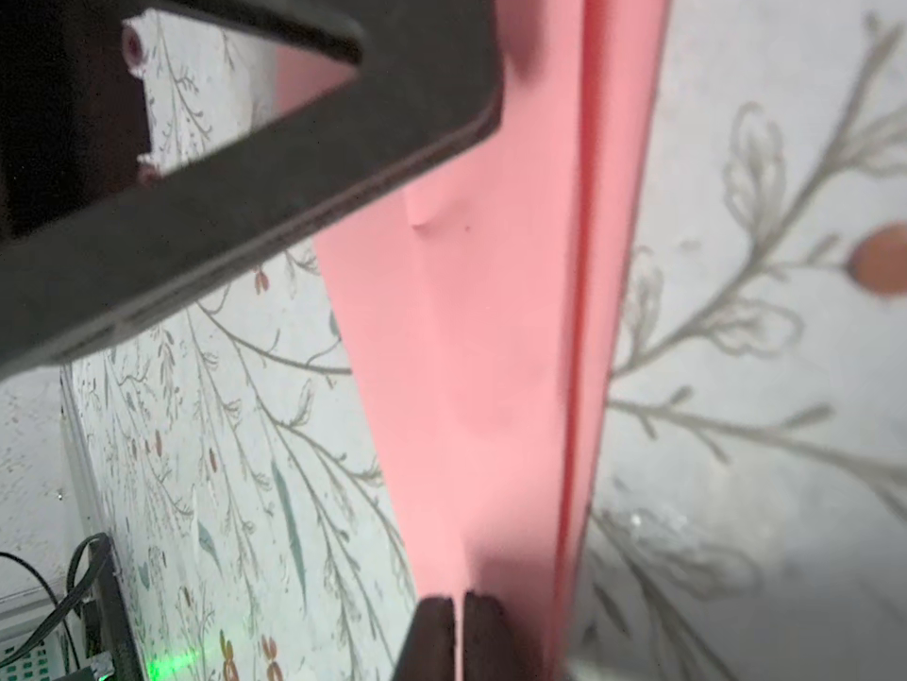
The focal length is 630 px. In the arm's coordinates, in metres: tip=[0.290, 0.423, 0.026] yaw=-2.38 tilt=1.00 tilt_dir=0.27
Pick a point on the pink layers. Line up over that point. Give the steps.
Pink layers: pixel (503, 310)
Where the gripper would land: (489, 618)
Gap right in the image ≈ 0.007 m
Gap up in the image ≈ 0.046 m
Image right, in the arm's axes = (cos(yaw), sin(yaw)) = (cos(-2.38), sin(-2.38)) = (-0.724, -0.690)
Image up, in the arm's axes = (-sin(yaw), cos(yaw)) = (0.690, -0.724)
Move = gap right × image right + gap up × image up = 0.007 × (-0.724, -0.690) + 0.046 × (0.690, -0.724) = (0.027, -0.038) m
Target = tip + move = (0.290, 0.423) + (0.027, -0.038) = (0.317, 0.385) m
Length of the move = √(0.027² + (-0.038)²) = 0.047 m
Lined up before the move (within 0.02 m)? 0.047 ≥ 0.02, so no
